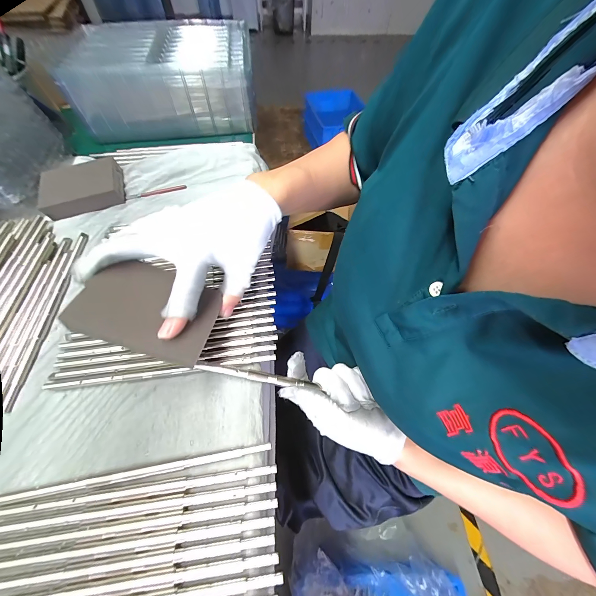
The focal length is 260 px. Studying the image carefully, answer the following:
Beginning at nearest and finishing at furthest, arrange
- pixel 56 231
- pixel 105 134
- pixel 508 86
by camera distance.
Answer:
1. pixel 508 86
2. pixel 56 231
3. pixel 105 134

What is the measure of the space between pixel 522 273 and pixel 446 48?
0.157 metres

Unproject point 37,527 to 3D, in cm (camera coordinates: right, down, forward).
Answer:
(-19.0, 16.8, 18.6)

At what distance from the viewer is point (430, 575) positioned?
60.6 centimetres

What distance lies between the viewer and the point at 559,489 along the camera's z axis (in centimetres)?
13.2

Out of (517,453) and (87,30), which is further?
(87,30)

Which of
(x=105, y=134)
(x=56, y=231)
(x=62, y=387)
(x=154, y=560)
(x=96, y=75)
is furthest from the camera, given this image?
(x=105, y=134)

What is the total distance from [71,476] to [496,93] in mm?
382

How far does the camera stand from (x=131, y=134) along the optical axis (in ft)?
1.476

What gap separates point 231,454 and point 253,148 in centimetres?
44.1

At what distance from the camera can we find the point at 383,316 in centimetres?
20.6

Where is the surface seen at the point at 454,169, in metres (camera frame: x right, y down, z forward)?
(0.084, -0.069, 0.137)

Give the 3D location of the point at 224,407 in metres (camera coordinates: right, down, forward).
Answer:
(-0.066, 0.098, 0.229)

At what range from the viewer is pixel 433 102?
17.1cm

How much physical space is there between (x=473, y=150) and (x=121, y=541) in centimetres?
33.3

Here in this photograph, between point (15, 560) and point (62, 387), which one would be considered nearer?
point (15, 560)

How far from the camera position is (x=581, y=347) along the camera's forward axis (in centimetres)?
10.6

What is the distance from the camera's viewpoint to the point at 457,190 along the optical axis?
140 mm

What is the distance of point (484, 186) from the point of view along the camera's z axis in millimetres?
136

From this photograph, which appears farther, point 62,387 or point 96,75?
point 96,75

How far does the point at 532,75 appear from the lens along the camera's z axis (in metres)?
0.120

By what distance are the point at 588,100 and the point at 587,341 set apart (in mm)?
110

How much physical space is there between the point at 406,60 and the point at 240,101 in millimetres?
321
